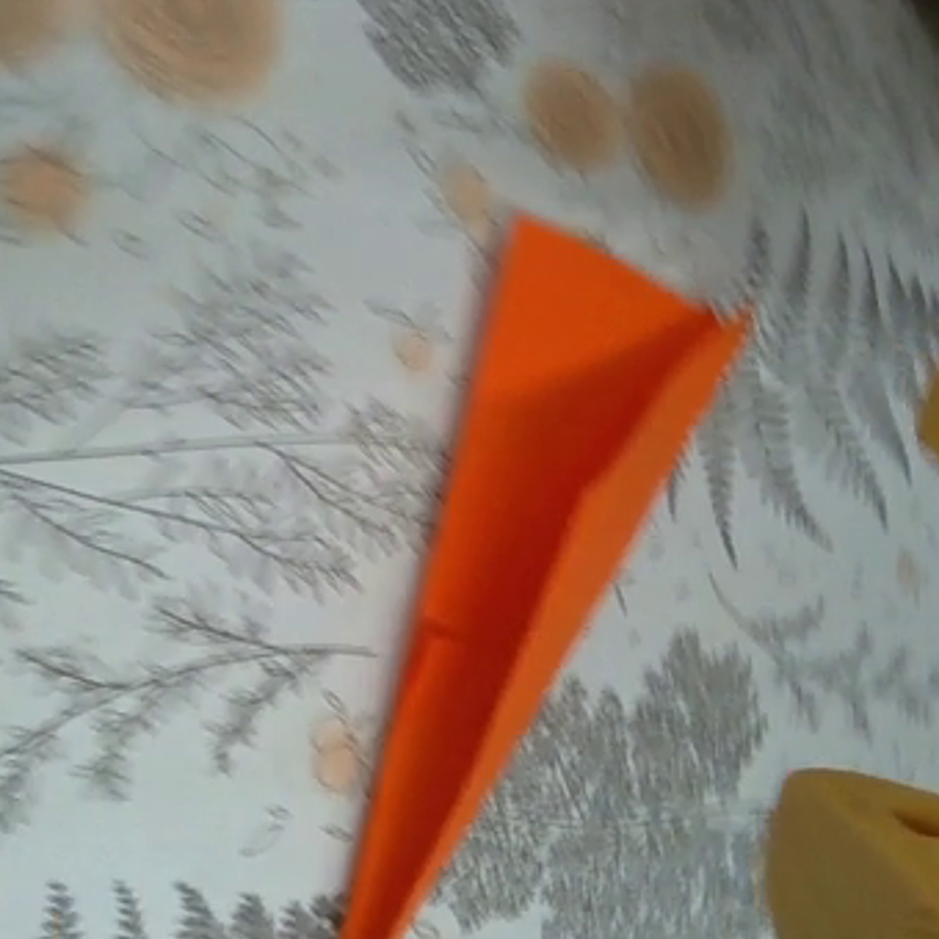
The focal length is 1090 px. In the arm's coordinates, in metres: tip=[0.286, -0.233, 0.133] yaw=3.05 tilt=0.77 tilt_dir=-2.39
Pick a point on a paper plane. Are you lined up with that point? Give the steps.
Paper plane: at (545, 564)
Going straight down, the gripper lands at: (8, 680)
Offset right in the picture ≈ 0.122 m
Offset up in the picture ≈ 0.018 m
Picture right, in the arm's axes = (cos(yaw), sin(yaw)) = (cos(3.05), sin(3.05)) = (-0.996, 0.091)
Picture up, in the arm's axes = (-sin(yaw), cos(yaw)) = (-0.091, -0.996)
Move = offset right * picture right + offset up * picture up = 0.122 * (-0.996, 0.091) + 0.018 * (-0.091, -0.996) = (-0.123, -0.007) m
New position = tip + move = (0.286, -0.233) + (-0.123, -0.007) = (0.163, -0.240) m
Length of the move = sqrt((-0.123)^2 + (-0.007)^2) = 0.123 m
Lined up (within 0.02 m)? 0.123 >= 0.02, so no
